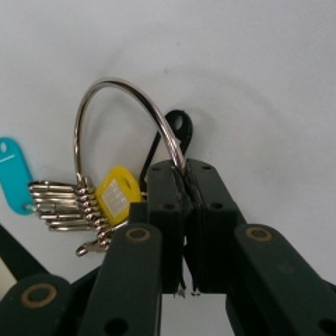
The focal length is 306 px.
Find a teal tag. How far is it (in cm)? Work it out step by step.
Position in the image: (11, 173)
Endpoints: (0, 137), (28, 213)
Size in pixels = sqrt((28 - 0)^2 + (213 - 137)^2) = 81 px
Physical size: about 4.9 cm
Distance = focal length * physical size / size in pixels = 306 * 4.9 / 81 = 18.5 cm
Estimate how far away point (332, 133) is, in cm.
13.5
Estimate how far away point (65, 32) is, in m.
0.157
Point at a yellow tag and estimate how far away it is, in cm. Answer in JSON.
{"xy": [118, 195], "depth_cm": 15.9}
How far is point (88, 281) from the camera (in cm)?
6.6
